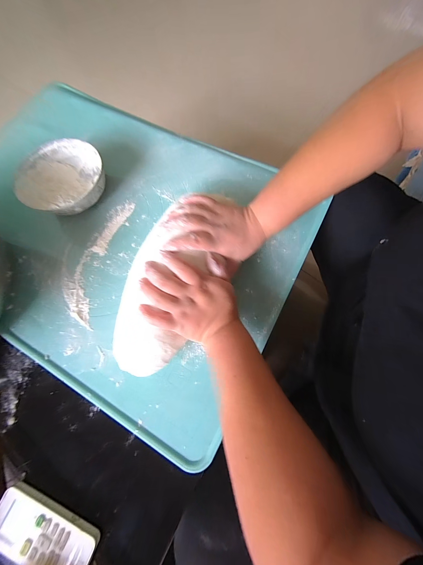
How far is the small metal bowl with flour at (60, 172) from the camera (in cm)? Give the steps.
Endpoints: (15, 179), (105, 179)
True size ≈ 16.5 cm
Apparent size = 105 − 15 = 90 px
Focal length ≈ 230 px
Depth = focal length × true size / apparent size = 230 × 16.5 / 90 = 42.2 cm
